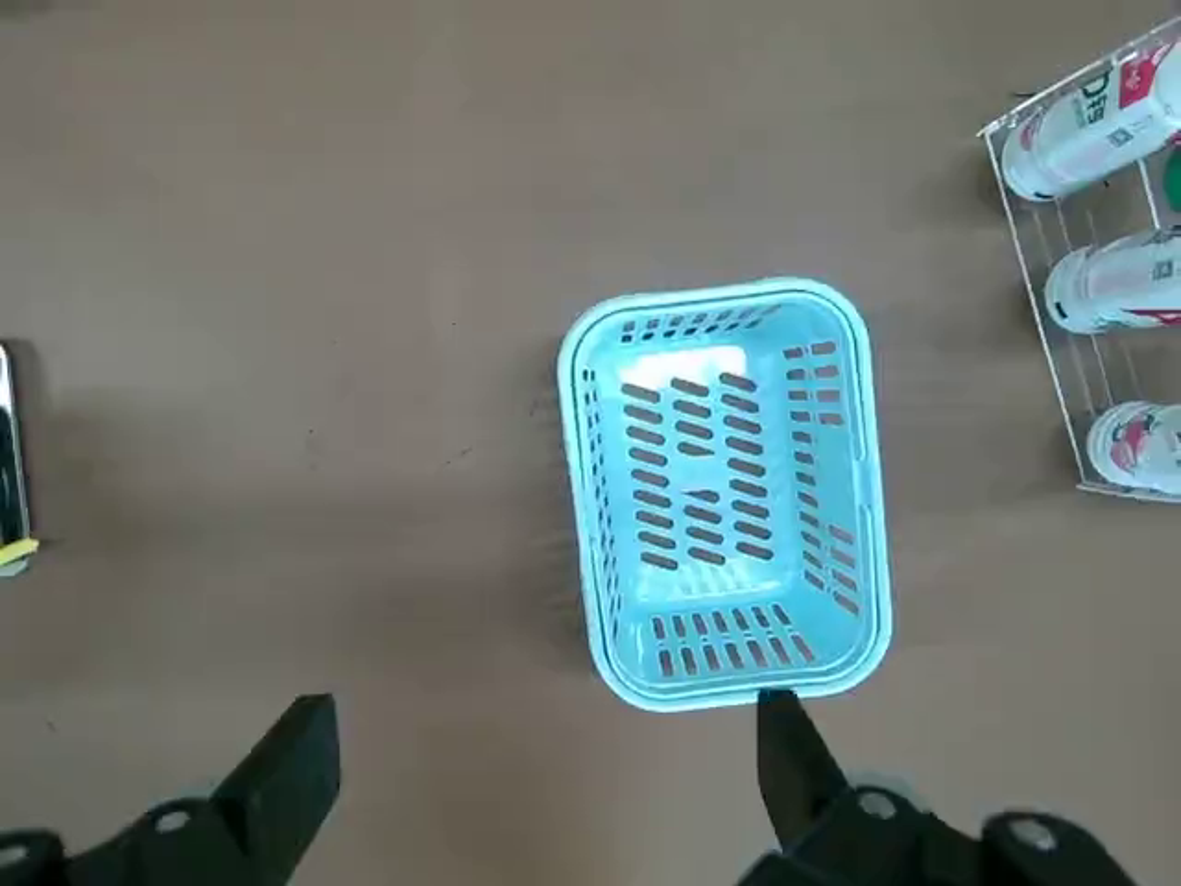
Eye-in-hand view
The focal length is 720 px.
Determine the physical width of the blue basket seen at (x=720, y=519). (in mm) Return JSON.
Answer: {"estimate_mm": 198}
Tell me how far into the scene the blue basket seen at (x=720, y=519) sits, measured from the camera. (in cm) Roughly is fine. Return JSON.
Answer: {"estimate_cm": 61}
